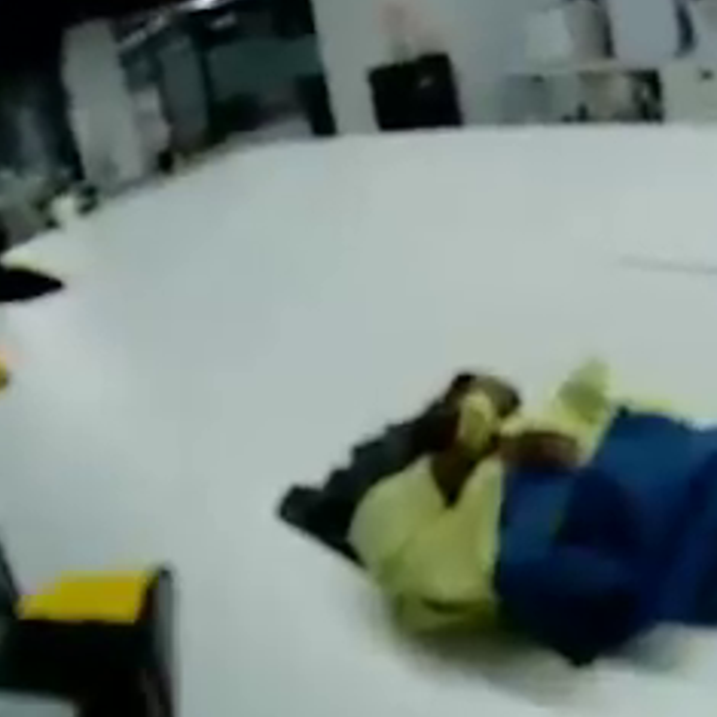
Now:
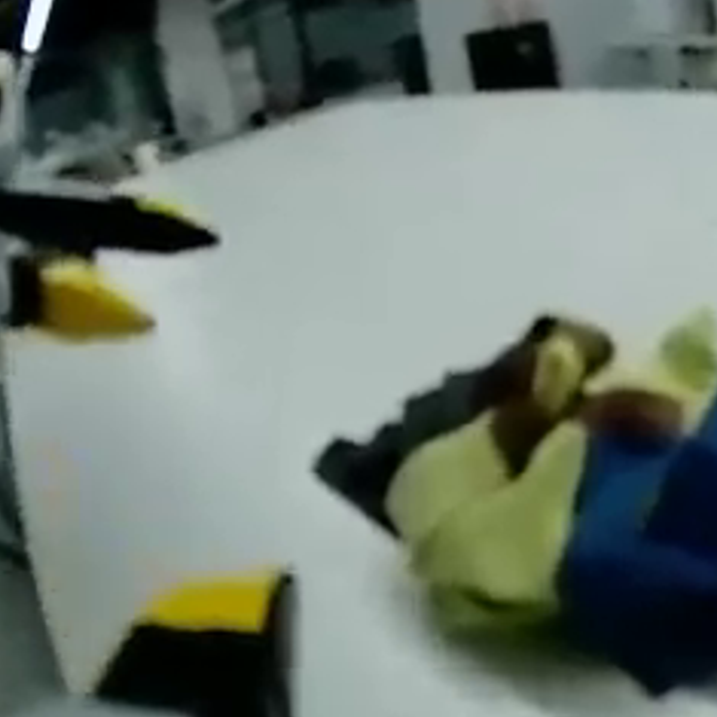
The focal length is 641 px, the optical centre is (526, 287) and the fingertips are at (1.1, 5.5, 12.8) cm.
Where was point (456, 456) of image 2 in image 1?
[403, 494]
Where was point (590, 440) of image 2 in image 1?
[506, 473]
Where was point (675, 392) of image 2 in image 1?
[572, 429]
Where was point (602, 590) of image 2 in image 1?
[529, 587]
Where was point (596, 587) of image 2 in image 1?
[523, 585]
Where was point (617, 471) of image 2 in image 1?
[529, 495]
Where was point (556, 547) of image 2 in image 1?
[489, 557]
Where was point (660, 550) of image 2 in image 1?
[572, 553]
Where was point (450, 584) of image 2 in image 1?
[409, 596]
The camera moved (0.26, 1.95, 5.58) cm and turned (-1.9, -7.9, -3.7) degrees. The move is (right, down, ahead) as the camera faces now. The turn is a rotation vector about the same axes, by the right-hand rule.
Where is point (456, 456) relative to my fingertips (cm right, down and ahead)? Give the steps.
Match in image 1: (403, 494)
Lens distortion: too large to triangulate
Estimated depth ≈ 21.9 cm
Right of the camera ≈ -2.5 cm
Down from the camera ≈ 5.9 cm
From the fingertips = (right, down, depth) - fingertips = (-2.5, 5.9, 21.9) - (1.1, 5.5, 12.8) = (-3.6, 0.4, 9.1) cm
Would the fingertips close on that exact spot? no
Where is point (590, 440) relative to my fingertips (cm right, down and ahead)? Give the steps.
Match in image 1: (506, 473)
Lens distortion: too large to triangulate
Estimated depth ≈ 21.0 cm
Right of the camera = (x - centre x) × depth / focal length = (590 - 526) × 21.0 / 641 = 2.1 cm
Down from the camera = (y - centre y) × depth / focal length = (440 - 287) × 21.0 / 641 = 5.0 cm
From the fingertips = (right, down, depth) - fingertips = (2.1, 5.0, 21.0) - (1.1, 5.5, 12.8) = (1.0, -0.5, 8.2) cm
Would the fingertips close on that exact spot? no
